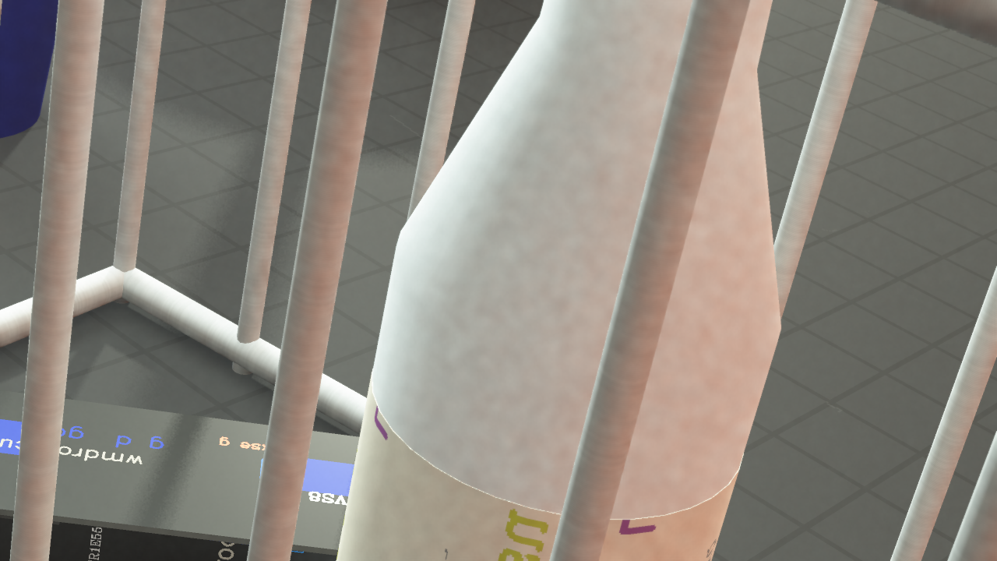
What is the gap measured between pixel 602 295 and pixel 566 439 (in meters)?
0.022

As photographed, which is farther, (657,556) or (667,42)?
(657,556)

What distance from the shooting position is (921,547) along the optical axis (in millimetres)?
400

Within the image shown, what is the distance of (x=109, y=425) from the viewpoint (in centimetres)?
40.3

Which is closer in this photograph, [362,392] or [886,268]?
[362,392]

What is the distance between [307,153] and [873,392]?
0.205m

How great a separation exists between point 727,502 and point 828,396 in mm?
270

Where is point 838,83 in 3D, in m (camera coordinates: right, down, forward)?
(0.069, -0.040, 0.378)

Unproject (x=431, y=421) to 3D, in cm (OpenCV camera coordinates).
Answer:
(-1.0, 2.1, 27.3)

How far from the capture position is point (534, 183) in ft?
0.851

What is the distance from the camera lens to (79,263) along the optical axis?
53.7 centimetres

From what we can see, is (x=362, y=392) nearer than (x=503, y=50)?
Yes

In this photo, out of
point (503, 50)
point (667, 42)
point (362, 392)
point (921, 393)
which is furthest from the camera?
point (503, 50)

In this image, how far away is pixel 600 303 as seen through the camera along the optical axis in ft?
0.848

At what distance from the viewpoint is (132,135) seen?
0.499 metres

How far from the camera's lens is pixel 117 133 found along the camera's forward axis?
2.023 feet

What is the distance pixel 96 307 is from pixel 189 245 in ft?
0.176

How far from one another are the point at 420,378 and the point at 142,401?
0.224m

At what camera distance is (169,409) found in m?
0.481

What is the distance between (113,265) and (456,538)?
0.873 feet

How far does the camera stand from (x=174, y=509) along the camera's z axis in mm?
381

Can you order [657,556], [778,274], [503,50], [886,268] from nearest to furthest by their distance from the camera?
[657,556], [778,274], [886,268], [503,50]

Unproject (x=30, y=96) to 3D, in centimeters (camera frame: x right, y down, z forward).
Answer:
(-15.0, -5.9, 59.9)
